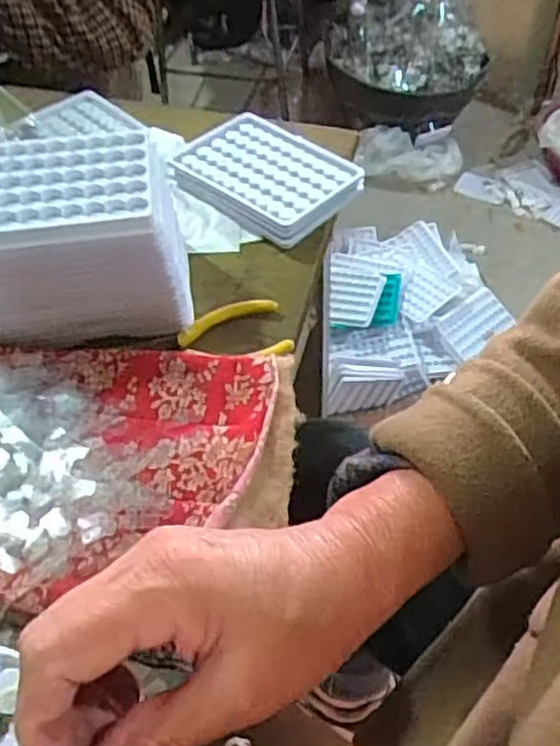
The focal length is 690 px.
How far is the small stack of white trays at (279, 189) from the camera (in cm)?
54.3
